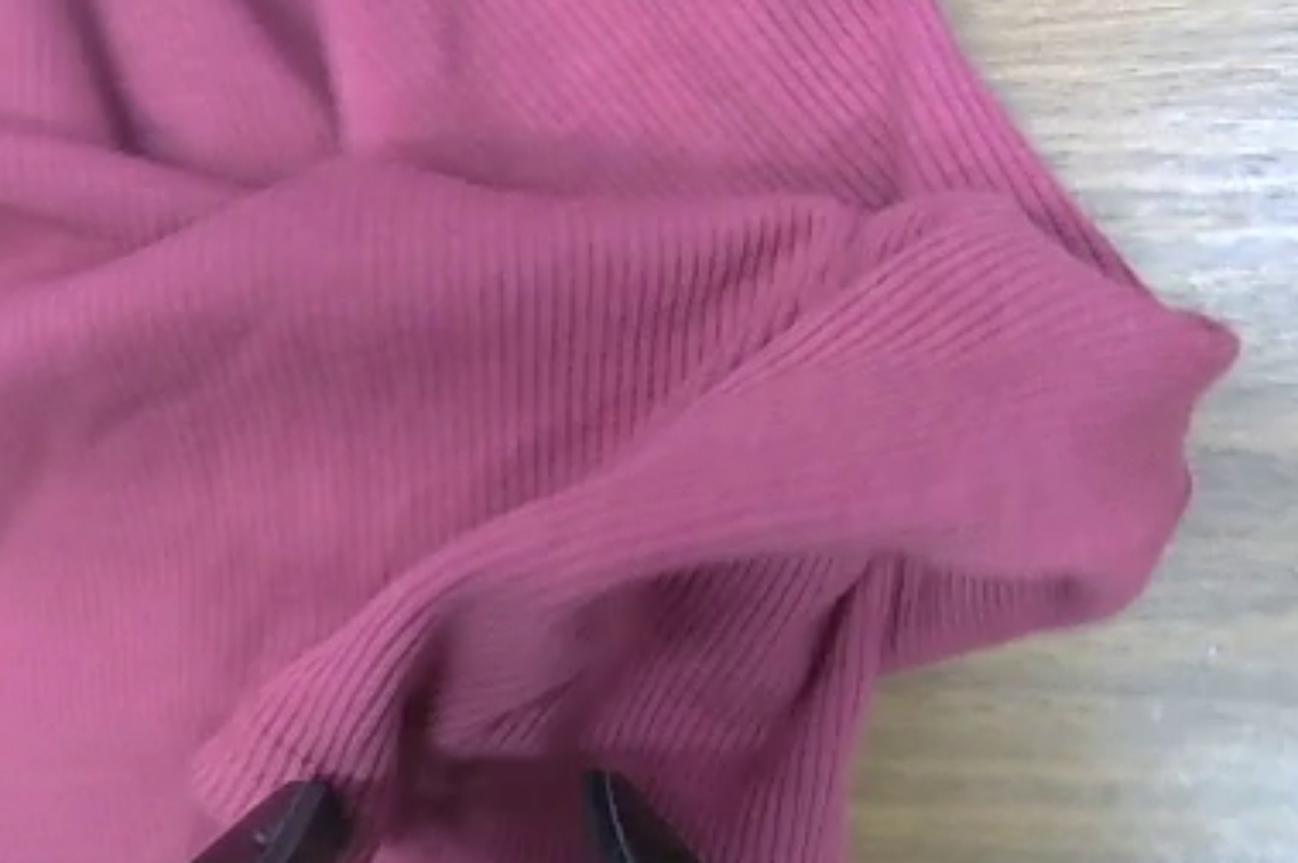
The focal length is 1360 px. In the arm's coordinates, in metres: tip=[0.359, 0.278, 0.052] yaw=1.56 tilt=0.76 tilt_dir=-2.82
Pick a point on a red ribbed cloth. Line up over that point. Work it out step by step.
Red ribbed cloth: at (94, 320)
Spot straight below the gripper: (489, 779)
Offset right in the image ≈ -0.037 m
Offset up in the image ≈ 0.053 m
Image right, in the arm's axes = (cos(yaw), sin(yaw)) = (cos(1.56), sin(1.56)) = (0.011, 1.000)
Image up, in the arm's axes = (-sin(yaw), cos(yaw)) = (-1.000, 0.011)
Move = offset right × image right + offset up × image up = -0.037 × (0.011, 1.000) + 0.053 × (-1.000, 0.011) = (-0.053, -0.036) m
Target = tip + move = (0.359, 0.278) + (-0.053, -0.036) = (0.306, 0.242) m
Distance to move = √((-0.053)² + (-0.036)²) = 0.064 m
Lined up before the move (within 0.02 m)? 0.064 ≥ 0.02, so no
